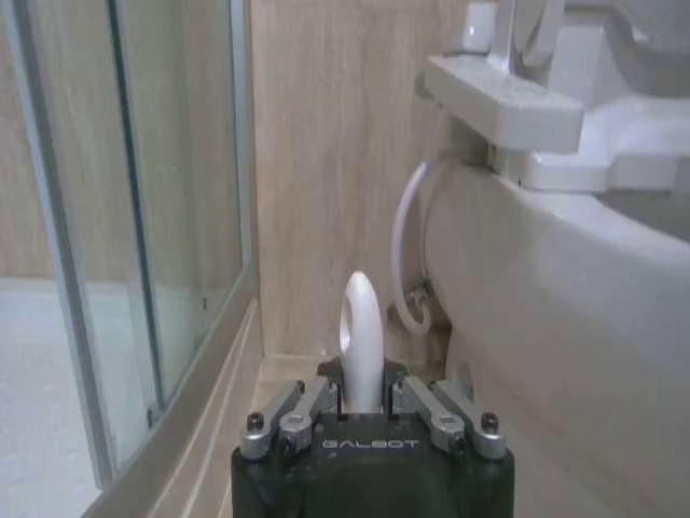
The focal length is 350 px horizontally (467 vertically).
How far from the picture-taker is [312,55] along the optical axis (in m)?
0.644

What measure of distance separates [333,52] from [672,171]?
0.511 meters

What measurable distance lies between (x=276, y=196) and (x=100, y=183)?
1.330ft

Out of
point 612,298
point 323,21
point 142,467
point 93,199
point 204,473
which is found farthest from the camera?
point 323,21

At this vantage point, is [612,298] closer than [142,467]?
Yes

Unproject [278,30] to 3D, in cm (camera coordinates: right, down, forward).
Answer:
(-12.1, -31.8, 63.7)

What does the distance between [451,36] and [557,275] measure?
47.3cm

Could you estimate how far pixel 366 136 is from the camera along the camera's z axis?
668mm

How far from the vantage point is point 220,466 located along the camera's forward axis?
22.17 inches

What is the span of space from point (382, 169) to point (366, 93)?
11.0 cm

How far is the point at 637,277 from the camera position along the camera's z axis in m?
0.231

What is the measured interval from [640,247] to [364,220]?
1.627ft

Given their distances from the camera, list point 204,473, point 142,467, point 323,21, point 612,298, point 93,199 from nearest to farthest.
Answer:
point 612,298 < point 93,199 < point 142,467 < point 204,473 < point 323,21

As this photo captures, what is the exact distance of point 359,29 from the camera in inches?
25.01

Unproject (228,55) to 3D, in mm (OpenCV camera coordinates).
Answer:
(-211, -280, 629)

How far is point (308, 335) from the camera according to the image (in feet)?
2.434

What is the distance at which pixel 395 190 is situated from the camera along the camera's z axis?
68.6 cm

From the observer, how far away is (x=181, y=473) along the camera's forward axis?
48.5 cm

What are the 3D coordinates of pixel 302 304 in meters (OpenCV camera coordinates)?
(-0.090, 0.064, 0.729)

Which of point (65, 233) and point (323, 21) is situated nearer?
point (65, 233)

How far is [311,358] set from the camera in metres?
0.755

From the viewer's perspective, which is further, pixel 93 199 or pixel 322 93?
pixel 322 93
